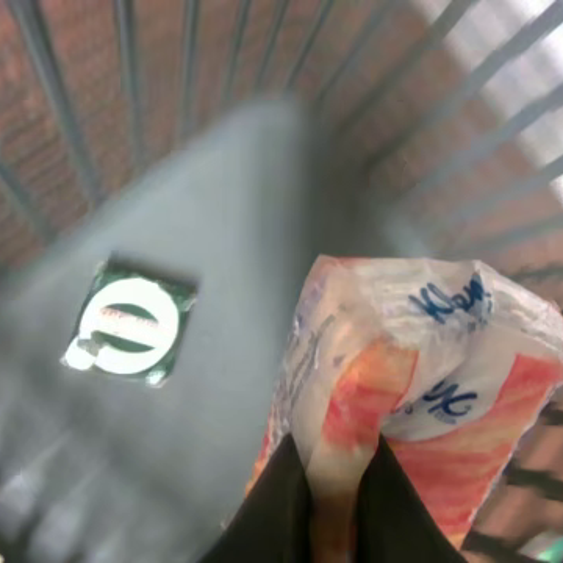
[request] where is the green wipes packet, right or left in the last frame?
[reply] left
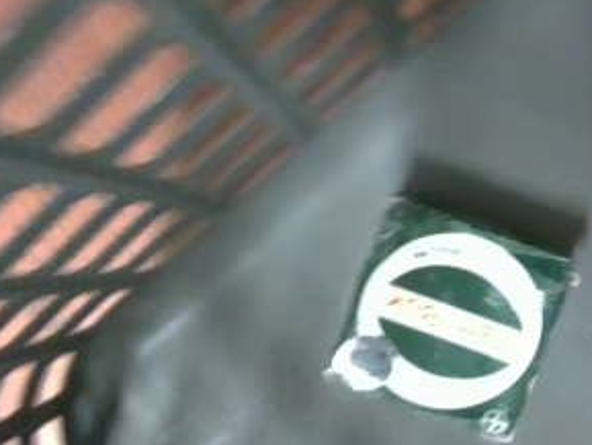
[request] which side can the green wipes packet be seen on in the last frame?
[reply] right
